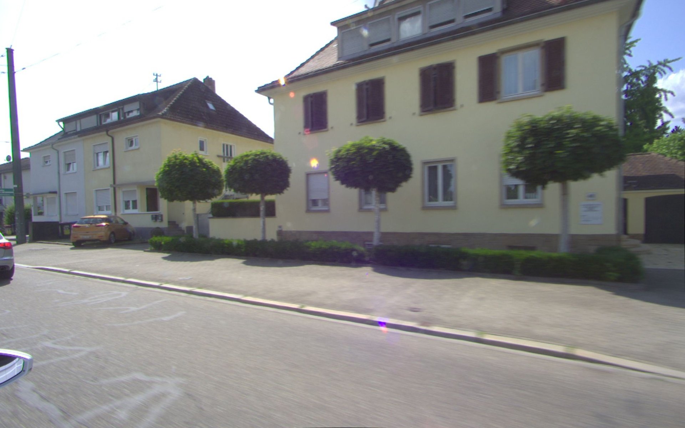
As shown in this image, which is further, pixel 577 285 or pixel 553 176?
pixel 553 176

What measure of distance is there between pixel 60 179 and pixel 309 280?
27849mm

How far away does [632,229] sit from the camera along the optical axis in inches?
635

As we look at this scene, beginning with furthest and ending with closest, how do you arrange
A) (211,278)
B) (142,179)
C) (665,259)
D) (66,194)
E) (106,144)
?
(66,194)
(106,144)
(142,179)
(665,259)
(211,278)

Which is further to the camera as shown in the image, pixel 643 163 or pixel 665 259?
pixel 643 163

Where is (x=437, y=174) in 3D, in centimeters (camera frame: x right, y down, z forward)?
(326, -152, 1204)

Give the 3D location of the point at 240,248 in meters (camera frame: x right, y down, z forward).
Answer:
(-3.46, 0.90, 11.87)

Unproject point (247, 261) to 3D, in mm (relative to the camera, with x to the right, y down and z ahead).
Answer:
(-3042, 1264, 11212)

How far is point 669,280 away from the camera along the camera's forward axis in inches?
294

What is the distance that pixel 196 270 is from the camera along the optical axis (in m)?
9.56

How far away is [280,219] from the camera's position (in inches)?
609

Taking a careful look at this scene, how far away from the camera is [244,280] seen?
26.9ft

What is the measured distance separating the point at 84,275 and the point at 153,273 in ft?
7.04

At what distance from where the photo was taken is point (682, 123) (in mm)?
23945

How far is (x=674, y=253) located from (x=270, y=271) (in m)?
14.7

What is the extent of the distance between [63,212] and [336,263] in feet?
86.3

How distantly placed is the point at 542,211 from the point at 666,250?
26.7 feet

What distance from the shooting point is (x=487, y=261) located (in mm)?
7885

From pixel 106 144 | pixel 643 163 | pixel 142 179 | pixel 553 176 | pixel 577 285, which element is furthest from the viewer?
pixel 106 144

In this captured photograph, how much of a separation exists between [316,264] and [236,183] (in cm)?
425

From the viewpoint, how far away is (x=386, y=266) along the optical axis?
917cm

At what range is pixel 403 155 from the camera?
32.9 ft

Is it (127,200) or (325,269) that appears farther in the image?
(127,200)
